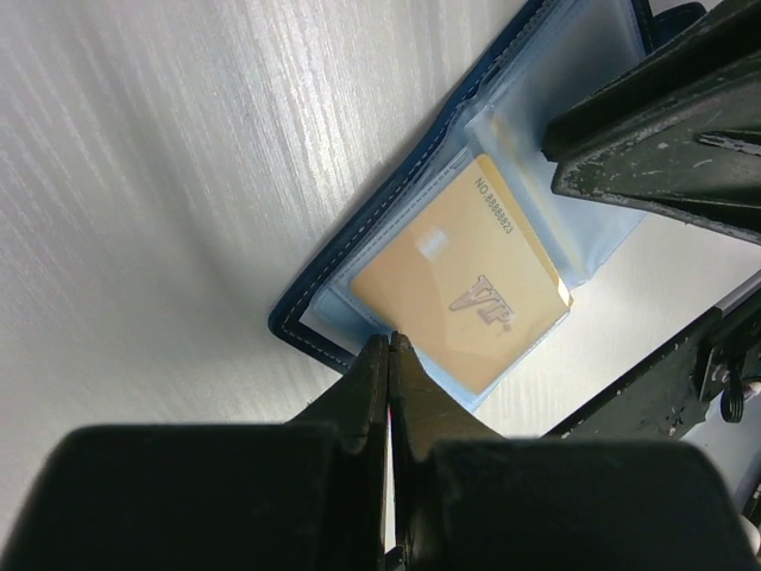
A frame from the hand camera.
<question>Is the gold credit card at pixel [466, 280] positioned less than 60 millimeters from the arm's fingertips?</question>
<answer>Yes.</answer>
